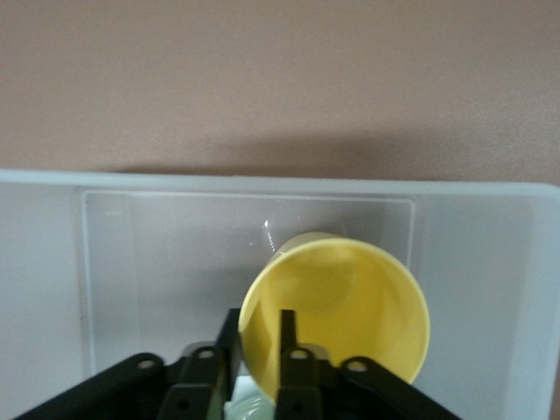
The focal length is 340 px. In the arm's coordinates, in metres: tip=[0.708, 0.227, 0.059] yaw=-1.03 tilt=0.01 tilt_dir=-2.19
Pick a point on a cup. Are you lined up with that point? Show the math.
Cup: pixel (350, 306)
Spot straight below the gripper: (261, 341)
Error right in the picture ≈ 0.051 m
Error up in the picture ≈ 0.002 m
Picture right, in the arm's axes = (cos(yaw), sin(yaw)) = (cos(-1.03), sin(-1.03)) = (0.515, -0.857)
Picture up, in the arm's axes = (-sin(yaw), cos(yaw)) = (0.857, 0.515)
Move = error right * picture right + error up * picture up = 0.051 * (0.515, -0.857) + 0.002 * (0.857, 0.515) = (0.028, -0.043) m
Goal = tip + move = (0.708, 0.227) + (0.028, -0.043) = (0.736, 0.184) m
Distance to move = sqrt(0.028^2 + (-0.043)^2) = 0.051 m
Lined up (within 0.02 m)? 0.051 >= 0.02, so no
